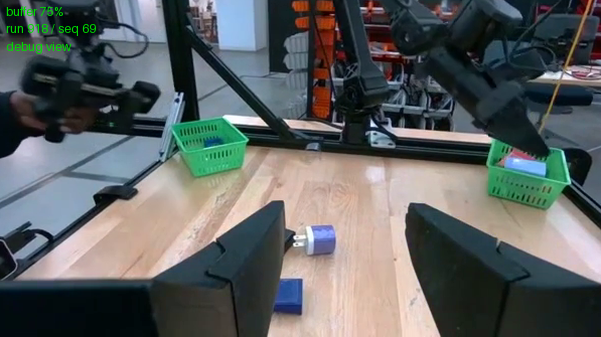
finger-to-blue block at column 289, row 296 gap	24.9 centimeters
